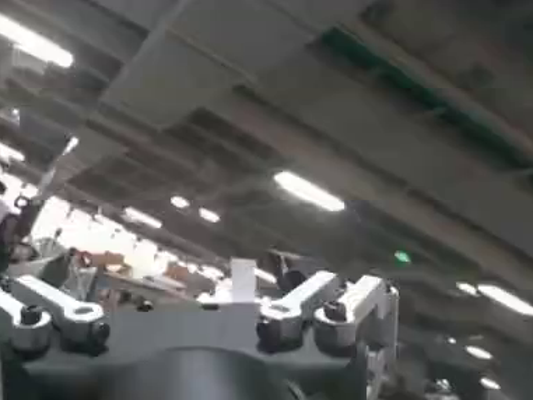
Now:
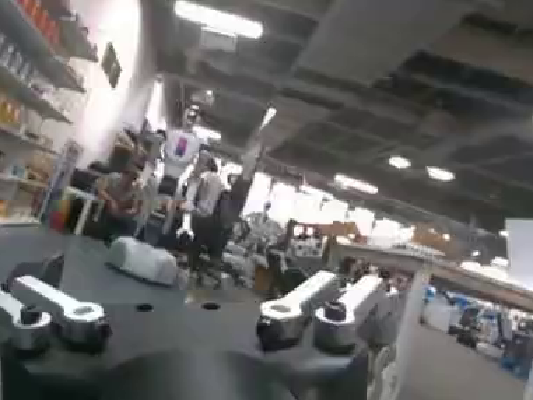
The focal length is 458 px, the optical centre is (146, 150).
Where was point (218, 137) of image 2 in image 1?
[21, 158]
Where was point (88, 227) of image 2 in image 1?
out of view
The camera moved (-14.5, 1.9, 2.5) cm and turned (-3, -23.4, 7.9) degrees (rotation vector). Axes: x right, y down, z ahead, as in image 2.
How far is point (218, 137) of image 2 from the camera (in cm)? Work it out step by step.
Same point in image 1: (21, 158)
Lens distortion: small
Without the rotation = (21, 158) rotated by (3, 23.4, -7.9) degrees = (211, 138)
Parallax in x = 211 − 218 = -7 px, too small to triangulate
Estimated depth ≈ 648.7 cm
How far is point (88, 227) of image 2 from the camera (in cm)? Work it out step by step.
Same point in image 1: out of view, so can't triangulate
Estimated depth ≈ 437.8 cm
